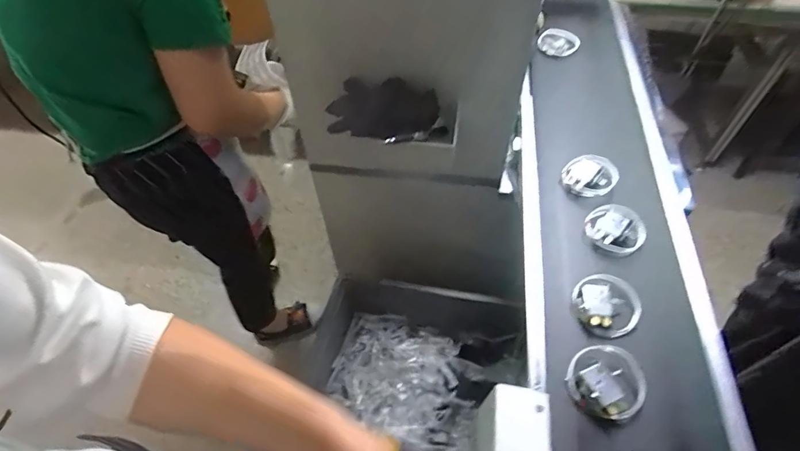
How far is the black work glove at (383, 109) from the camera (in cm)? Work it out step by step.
Edge pixels: (325, 109), (440, 109)
Actual size ≈ 16.9 cm
Size in pixels = 440 - 325 = 115 px
Focal length ≈ 440 px
Distance = focal length · actual size / size in pixels = 440 · 16.9 / 115 = 64.7 cm
